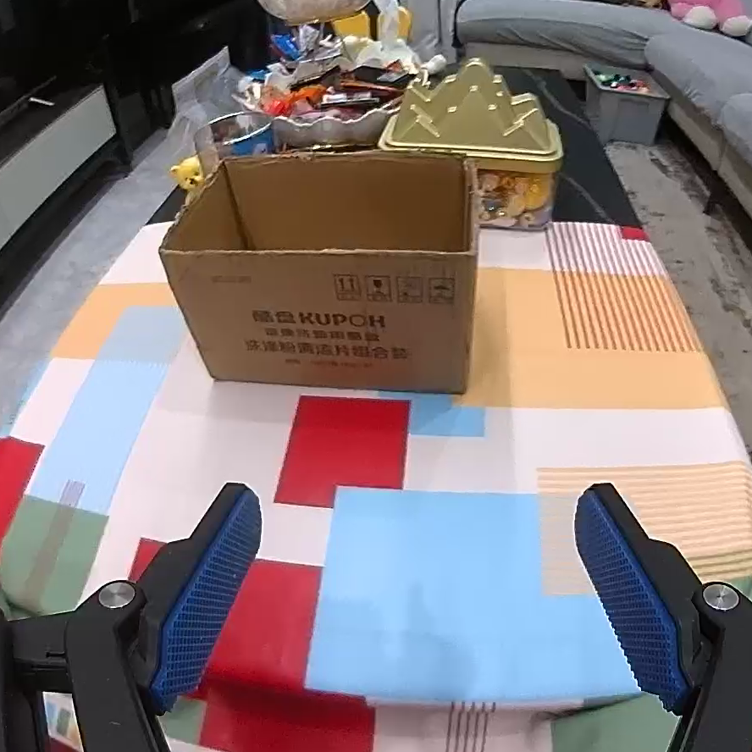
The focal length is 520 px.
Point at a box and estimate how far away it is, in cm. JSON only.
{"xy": [309, 269], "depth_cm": 34.6}
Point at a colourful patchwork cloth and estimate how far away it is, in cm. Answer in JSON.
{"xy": [417, 682], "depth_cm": 27.8}
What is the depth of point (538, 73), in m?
1.076
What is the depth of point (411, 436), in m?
0.411
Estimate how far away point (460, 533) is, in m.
0.352
